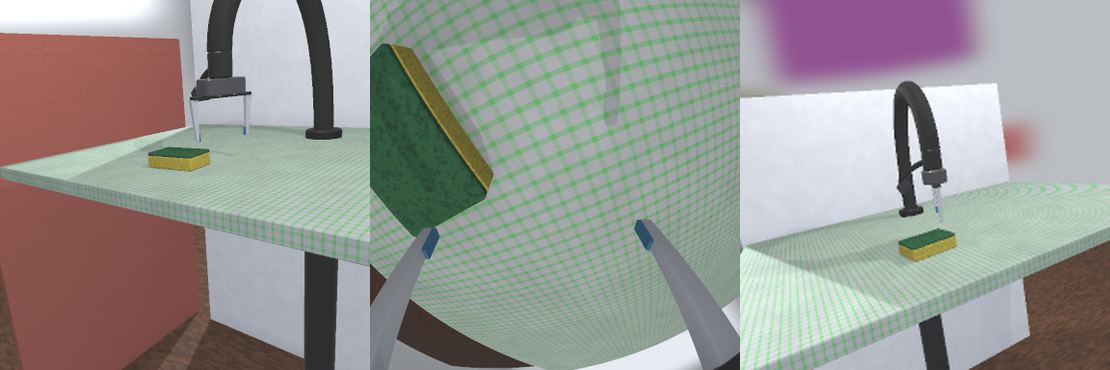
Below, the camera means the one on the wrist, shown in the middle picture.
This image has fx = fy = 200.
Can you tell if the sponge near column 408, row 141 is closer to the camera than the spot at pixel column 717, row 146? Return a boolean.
true

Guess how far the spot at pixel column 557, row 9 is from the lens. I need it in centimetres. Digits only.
8.9

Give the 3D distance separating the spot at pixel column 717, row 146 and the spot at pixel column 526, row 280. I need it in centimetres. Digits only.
22.7

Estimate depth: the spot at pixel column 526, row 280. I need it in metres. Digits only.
0.192

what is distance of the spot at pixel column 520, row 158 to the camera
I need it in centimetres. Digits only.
13.1

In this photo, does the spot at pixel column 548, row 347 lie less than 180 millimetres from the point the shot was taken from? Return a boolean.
false

